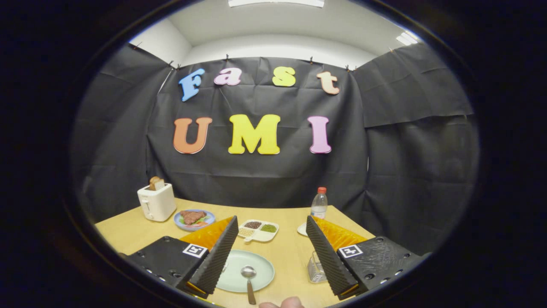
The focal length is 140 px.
Point to the divided dish. Don't guess: give NOT_FOUND if it isn't shown. (258, 230)
